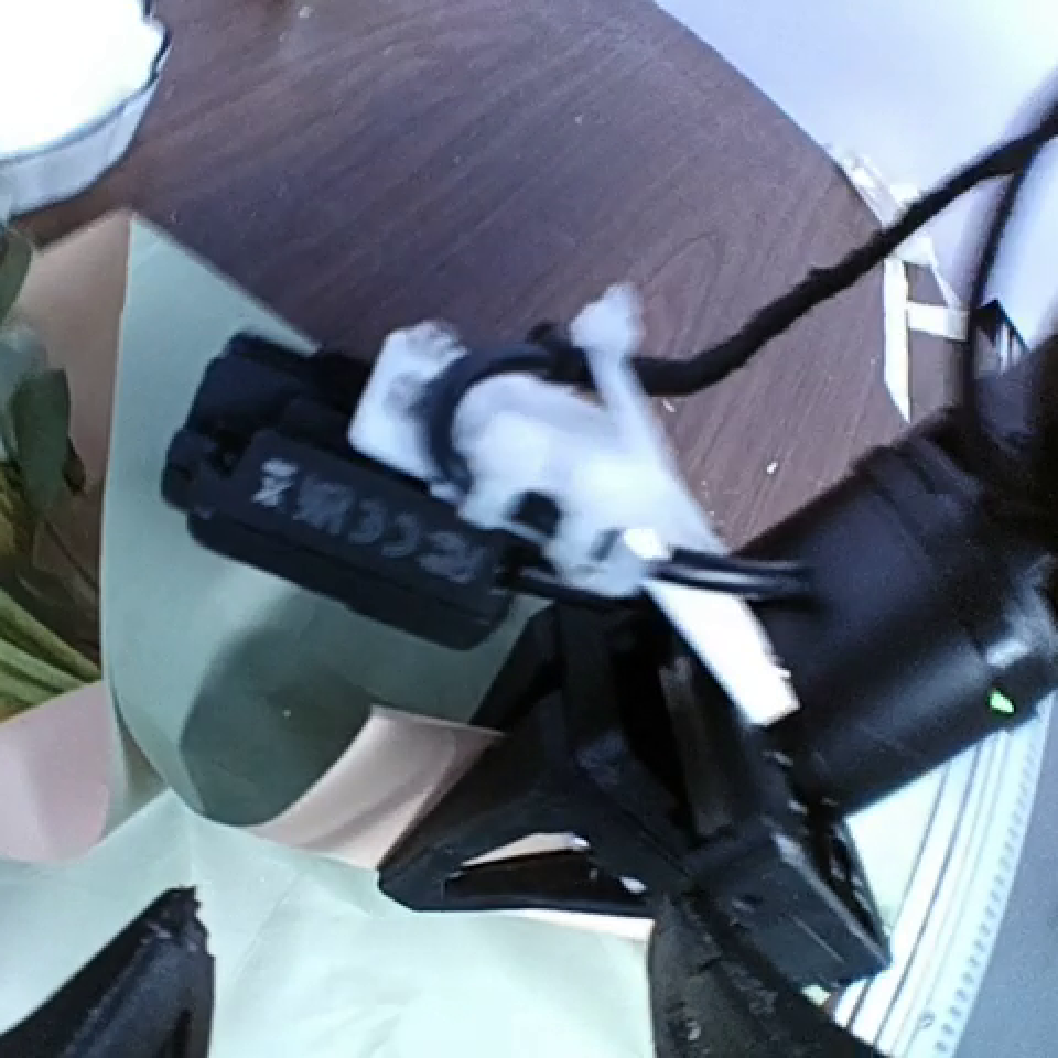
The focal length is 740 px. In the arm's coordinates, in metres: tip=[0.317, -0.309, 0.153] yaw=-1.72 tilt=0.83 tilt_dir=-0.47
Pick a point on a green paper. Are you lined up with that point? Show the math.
Green paper: at (252, 929)
Going straight down, the gripper lands at: (298, 869)
Offset right in the picture ≈ -0.013 m
Offset up in the picture ≈ -0.018 m
Picture right, in the arm's axes = (cos(yaw), sin(yaw)) = (cos(-1.72), sin(-1.72)) = (-0.149, -0.989)
Picture up, in the arm's axes = (-sin(yaw), cos(yaw)) = (0.989, -0.149)
Move = offset right × picture right + offset up × picture up = -0.013 × (-0.149, -0.989) + (-0.018) × (0.989, -0.149) = (-0.016, 0.016) m
Goal = tip + move = (0.317, -0.309) + (-0.016, 0.016) = (0.301, -0.293) m
Length of the move = √((-0.016)² + 0.016²) = 0.023 m
Lined up (within 0.02 m)? 0.023 ≥ 0.02, so no
